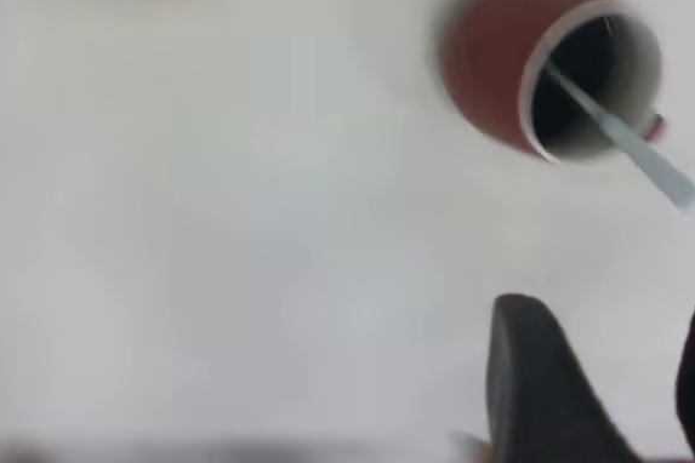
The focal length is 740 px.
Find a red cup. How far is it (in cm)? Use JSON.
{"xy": [525, 19], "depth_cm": 36.1}
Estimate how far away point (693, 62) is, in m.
0.489
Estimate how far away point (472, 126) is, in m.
0.455
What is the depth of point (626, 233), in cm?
54.0
